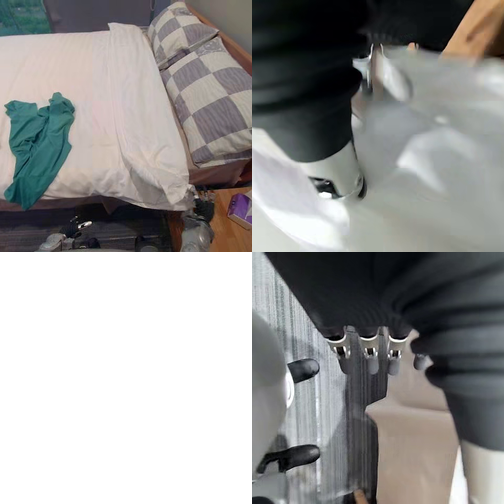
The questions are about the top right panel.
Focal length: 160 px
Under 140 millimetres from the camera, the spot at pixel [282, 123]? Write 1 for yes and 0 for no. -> 1
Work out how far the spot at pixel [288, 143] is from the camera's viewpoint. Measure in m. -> Approximately 0.085 metres.
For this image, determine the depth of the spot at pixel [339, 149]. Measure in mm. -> Estimated at 97 millimetres.
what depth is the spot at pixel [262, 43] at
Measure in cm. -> Estimated at 8.8 centimetres.
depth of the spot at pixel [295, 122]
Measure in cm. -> 10.9 centimetres or so.
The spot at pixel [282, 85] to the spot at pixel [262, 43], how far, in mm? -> approx 24 millimetres
